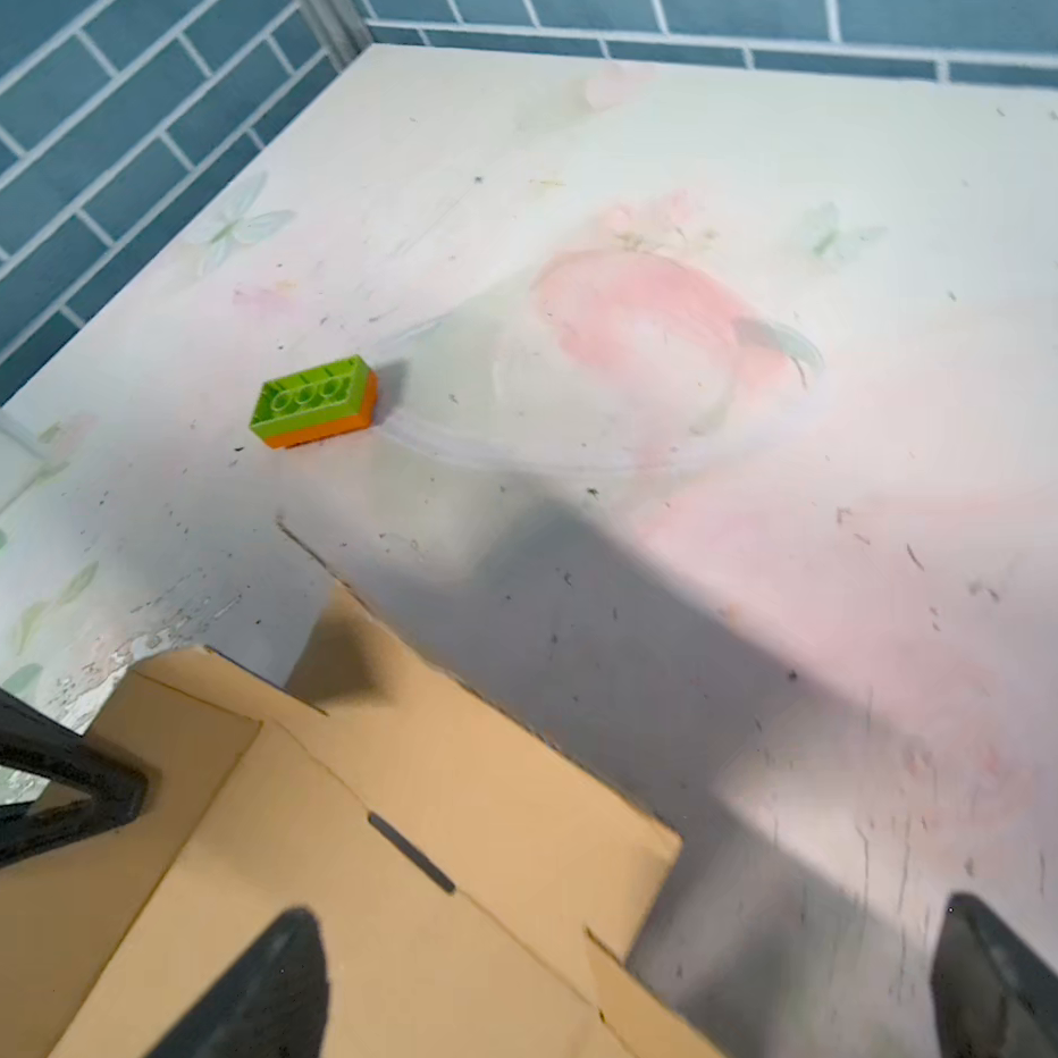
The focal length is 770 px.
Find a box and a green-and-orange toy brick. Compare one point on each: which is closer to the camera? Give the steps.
Box: at (496, 1030), depth ≈ 23.6 cm
Green-and-orange toy brick: at (321, 401), depth ≈ 42.2 cm
Comparison: 23.6 < 42.2
Closer to the camera: box
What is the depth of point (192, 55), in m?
0.66
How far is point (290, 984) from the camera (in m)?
0.08
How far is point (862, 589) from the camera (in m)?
0.28
